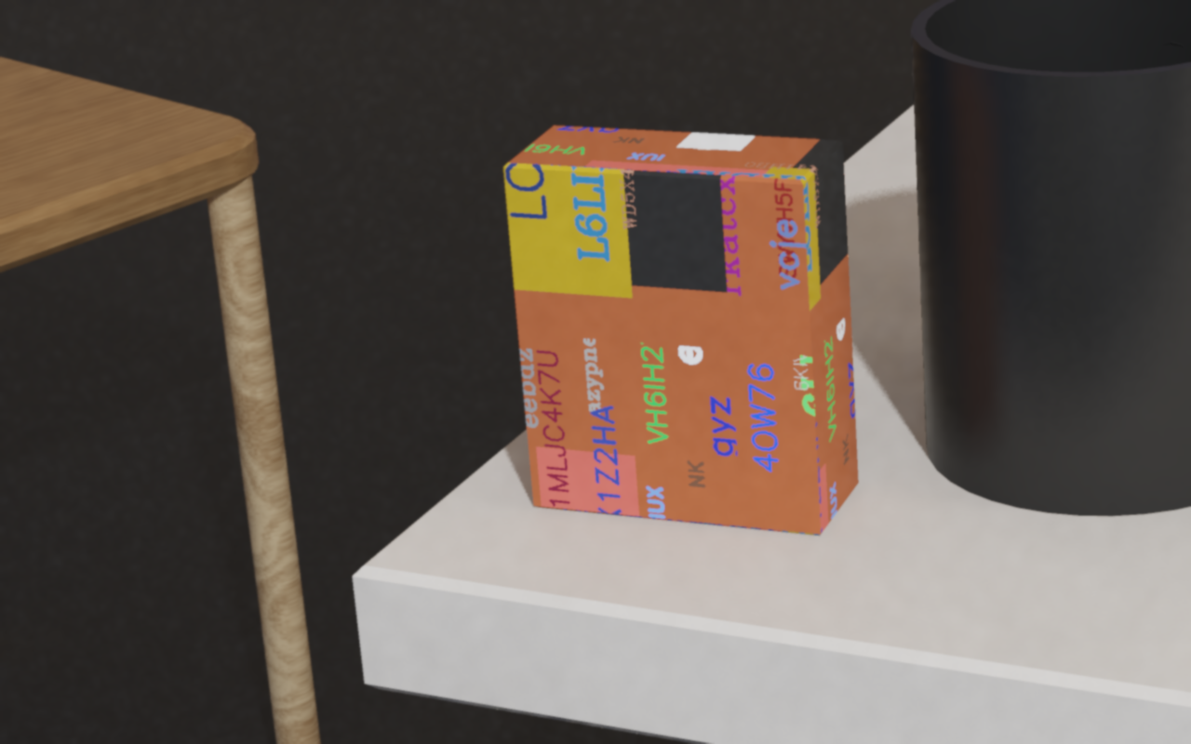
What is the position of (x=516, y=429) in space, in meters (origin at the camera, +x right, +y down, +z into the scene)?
(-0.065, 0.047, 2.591)

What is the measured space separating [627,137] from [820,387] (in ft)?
0.226

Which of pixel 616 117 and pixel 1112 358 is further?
pixel 616 117

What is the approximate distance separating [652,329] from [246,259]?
123.9cm

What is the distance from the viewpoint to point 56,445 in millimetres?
2633

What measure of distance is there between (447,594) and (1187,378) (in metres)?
0.163

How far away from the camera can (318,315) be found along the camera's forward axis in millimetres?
2870

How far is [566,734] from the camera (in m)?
2.103

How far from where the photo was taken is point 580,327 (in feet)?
2.205

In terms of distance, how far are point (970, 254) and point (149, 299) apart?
233.4 centimetres

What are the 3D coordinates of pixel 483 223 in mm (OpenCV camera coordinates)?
(-110, -146, 3073)

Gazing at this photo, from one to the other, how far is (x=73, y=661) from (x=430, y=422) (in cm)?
46.4

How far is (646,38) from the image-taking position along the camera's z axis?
3.630 meters

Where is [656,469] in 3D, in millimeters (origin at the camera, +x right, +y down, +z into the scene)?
(13, 21, 678)

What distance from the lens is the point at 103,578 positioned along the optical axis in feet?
7.815

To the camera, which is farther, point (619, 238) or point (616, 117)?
point (616, 117)

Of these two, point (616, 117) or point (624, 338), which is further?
point (616, 117)

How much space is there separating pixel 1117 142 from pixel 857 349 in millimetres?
143

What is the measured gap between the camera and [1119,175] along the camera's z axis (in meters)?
0.640

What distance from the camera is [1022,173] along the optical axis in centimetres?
64.6

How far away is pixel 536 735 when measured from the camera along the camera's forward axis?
210.5 centimetres
